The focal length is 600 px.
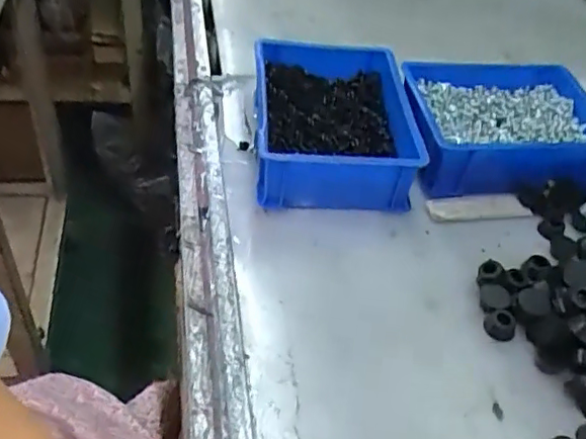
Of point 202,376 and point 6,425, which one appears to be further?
point 202,376

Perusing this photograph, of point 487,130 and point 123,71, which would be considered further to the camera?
point 123,71

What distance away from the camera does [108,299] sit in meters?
1.337

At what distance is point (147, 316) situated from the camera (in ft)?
4.335

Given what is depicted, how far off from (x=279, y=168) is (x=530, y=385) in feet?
0.852

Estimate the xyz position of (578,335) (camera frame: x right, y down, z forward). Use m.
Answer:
(0.209, 0.085, 0.433)

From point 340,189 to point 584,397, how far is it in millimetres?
252

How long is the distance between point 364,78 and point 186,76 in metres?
0.189

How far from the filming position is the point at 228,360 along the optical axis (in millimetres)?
429

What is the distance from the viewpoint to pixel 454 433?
0.398 m

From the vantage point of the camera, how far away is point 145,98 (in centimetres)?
137.4

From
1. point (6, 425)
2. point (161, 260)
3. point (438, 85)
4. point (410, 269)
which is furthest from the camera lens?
point (161, 260)

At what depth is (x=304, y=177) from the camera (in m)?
0.516

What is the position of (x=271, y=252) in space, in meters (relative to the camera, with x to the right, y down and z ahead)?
(-0.018, 0.028, 0.520)

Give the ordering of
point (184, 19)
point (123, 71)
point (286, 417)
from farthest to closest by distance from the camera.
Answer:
point (123, 71) > point (184, 19) > point (286, 417)

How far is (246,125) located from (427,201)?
20.0cm

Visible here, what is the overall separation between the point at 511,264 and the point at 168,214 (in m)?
1.029

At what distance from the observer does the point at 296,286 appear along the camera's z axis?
0.489 m

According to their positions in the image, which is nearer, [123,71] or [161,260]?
[123,71]

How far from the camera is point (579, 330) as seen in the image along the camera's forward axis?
1.426 feet

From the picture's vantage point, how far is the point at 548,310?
47.2cm

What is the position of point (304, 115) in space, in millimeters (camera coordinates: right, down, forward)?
(11, -101, 587)

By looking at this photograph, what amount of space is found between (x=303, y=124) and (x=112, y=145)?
0.916 m
